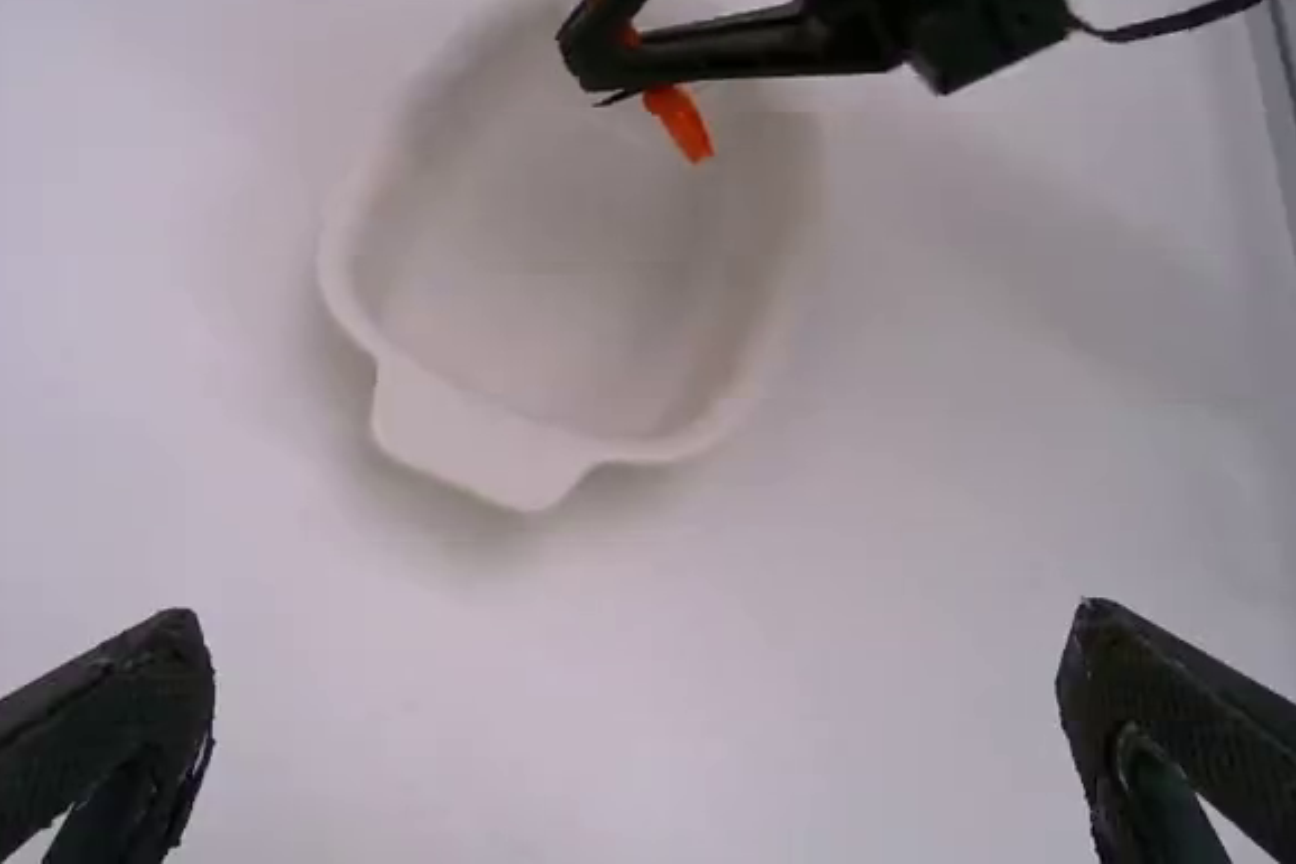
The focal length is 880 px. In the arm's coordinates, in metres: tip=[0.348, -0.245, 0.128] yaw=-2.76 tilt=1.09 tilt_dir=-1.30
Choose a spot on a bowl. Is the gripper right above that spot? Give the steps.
Bowl: at (560, 305)
Going straight down, the gripper lands at: (511, 824)
Offset right in the picture ≈ 0.005 m
Offset up in the picture ≈ 0.161 m
Picture right, in the arm's axes = (cos(yaw), sin(yaw)) = (cos(-2.76), sin(-2.76)) = (-0.928, -0.372)
Picture up, in the arm's axes = (-sin(yaw), cos(yaw)) = (0.372, -0.928)
Move = offset right * picture right + offset up * picture up = 0.005 * (-0.928, -0.372) + 0.161 * (0.372, -0.928) = (0.055, -0.151) m
Target = tip + move = (0.348, -0.245) + (0.055, -0.151) = (0.403, -0.396) m
Length of the move = sqrt(0.055^2 + (-0.151)^2) = 0.161 m
Lined up (within 0.02 m)? 0.161 >= 0.02, so no
